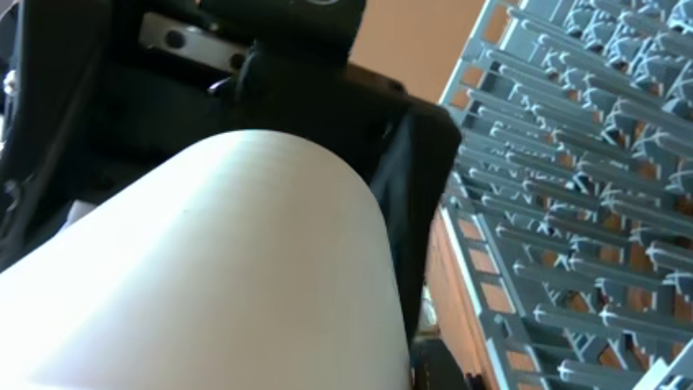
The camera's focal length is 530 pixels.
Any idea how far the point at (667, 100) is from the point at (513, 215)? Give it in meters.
0.193

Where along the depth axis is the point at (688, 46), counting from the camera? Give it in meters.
0.389

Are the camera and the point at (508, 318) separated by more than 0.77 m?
No

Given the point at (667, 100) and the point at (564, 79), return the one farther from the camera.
point at (564, 79)

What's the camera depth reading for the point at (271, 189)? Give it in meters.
0.097

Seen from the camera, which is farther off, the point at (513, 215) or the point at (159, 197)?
point at (513, 215)

